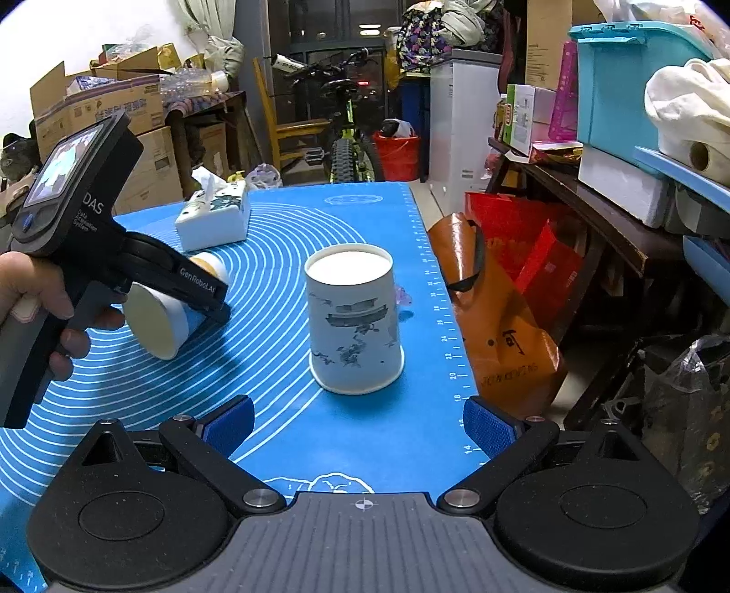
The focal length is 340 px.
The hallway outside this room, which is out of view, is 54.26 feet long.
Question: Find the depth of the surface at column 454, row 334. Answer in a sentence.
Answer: The distance between the lens and the surface at column 454, row 334 is 10.3 inches.

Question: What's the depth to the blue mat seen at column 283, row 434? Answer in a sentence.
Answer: The distance from the camera to the blue mat seen at column 283, row 434 comes out to 7.7 inches.

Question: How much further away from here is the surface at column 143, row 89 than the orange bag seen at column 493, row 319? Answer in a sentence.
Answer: The camera's distance to the surface at column 143, row 89 is greater than its distance to the orange bag seen at column 493, row 319 by 9.4 inches.

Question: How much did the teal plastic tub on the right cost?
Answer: I can't tell its price from the photo.

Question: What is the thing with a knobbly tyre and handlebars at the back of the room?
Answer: It's a bicycle.

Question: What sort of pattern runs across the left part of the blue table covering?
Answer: It has thin white curved lines, like rings spreading outward.

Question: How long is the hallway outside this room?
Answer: 54.26 feet

